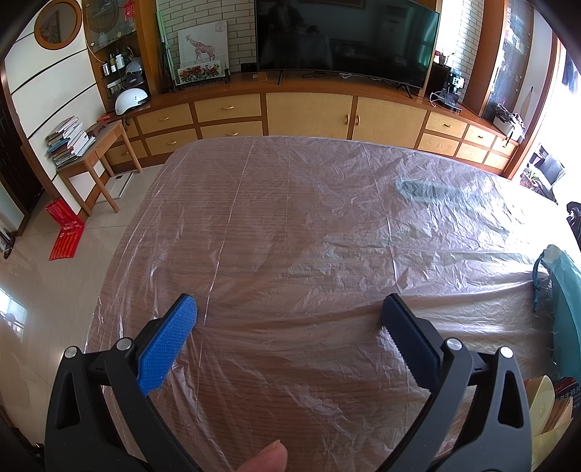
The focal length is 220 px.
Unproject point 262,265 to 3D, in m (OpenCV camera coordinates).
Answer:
(-0.015, 0.016, 0.126)

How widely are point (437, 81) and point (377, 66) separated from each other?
0.535 metres

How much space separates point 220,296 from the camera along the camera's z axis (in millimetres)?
115

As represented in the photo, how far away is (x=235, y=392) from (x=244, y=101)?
4.705ft

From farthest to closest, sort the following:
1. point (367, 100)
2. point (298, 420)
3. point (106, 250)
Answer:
point (367, 100), point (106, 250), point (298, 420)

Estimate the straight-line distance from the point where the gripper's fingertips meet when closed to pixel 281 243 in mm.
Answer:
32

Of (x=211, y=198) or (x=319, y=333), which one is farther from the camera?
(x=211, y=198)

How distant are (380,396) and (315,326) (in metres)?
0.051

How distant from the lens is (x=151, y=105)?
1.109 m

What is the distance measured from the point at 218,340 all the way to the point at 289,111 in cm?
142.2

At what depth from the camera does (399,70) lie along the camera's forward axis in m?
1.090

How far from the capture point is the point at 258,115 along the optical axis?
1.260 m

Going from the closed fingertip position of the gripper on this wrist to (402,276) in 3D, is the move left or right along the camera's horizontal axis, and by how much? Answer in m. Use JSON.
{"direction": "right", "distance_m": 0.069}

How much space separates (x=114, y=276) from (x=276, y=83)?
142.4 cm

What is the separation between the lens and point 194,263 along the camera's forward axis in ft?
0.414

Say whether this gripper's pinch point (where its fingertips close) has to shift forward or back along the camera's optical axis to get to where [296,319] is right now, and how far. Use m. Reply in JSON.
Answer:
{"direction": "back", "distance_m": 0.022}

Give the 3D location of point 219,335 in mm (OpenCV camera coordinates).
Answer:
(-35, 49, 102)

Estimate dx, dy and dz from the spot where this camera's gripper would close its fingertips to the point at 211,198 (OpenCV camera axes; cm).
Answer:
(-5.6, -6.4, 2.6)

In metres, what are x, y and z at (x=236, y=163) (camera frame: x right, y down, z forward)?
(-0.044, -0.064, 0.181)

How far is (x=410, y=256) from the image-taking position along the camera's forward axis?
130mm

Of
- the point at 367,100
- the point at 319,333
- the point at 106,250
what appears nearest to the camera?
the point at 319,333

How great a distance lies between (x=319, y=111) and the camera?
4.075ft

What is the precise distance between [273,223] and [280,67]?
1498 millimetres

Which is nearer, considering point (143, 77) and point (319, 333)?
point (319, 333)

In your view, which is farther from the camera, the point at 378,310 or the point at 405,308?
the point at 378,310

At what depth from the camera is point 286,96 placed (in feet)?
3.794

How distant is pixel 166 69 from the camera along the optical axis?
1.131 meters
